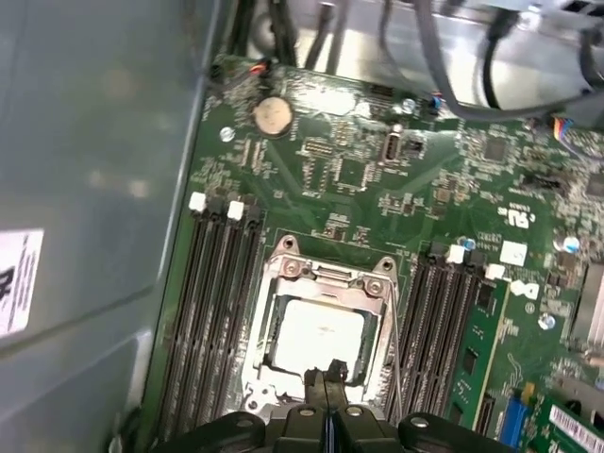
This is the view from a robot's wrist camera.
A straight line from the surface at (439, 226) to the socket at (283, 274) would be 4 inches long.
Relative to the camera, the socket at (283, 274) sits at a depth of 8 inches.
The camera sees the surface at (189, 350) at a depth of 8 inches.
The distance separating the surface at (338, 261) and the surface at (256, 139) is roughly 3 inches.
The distance between the camera and the surface at (256, 139) comes out to 8 inches.
The depth at the surface at (377, 53) is 9 inches.
Between the surface at (439, 226) and the surface at (240, 412), the greater distance from the camera belongs to the surface at (439, 226).
The surface at (338, 261) appears at a camera distance of 8 inches.
